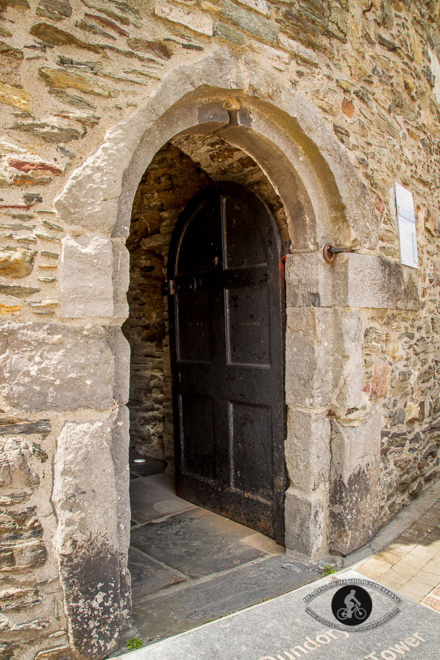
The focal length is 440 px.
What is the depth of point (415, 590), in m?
2.287
